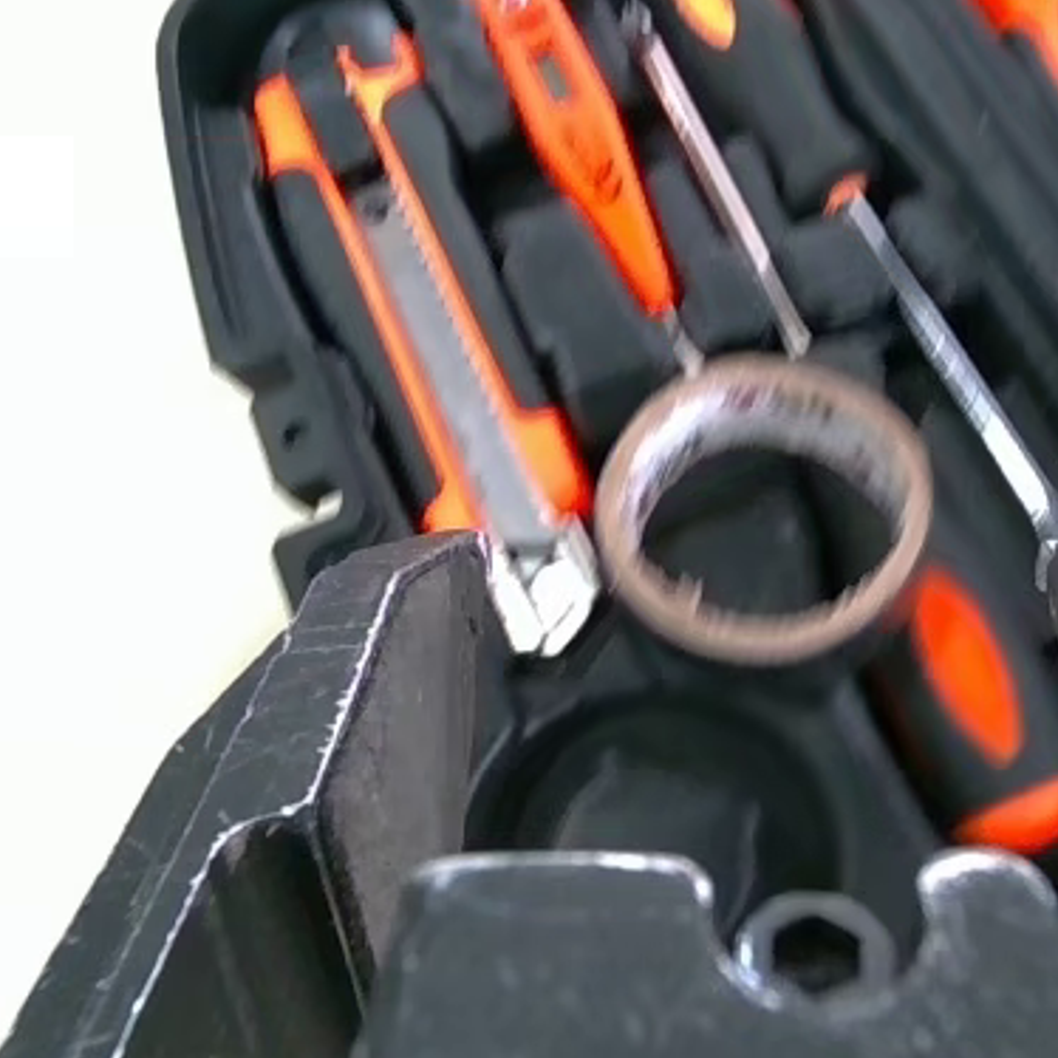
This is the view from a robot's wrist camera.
For a two-finger grasp, how wide is the tape roll at pixel [799, 408], in m? Reply in plain English.
Answer: It measures about 0.052 m.
What's the camera's distance to the tape roll at pixel [799, 408], in m? Reply in plain English.
Answer: Its depth is about 0.190 m.
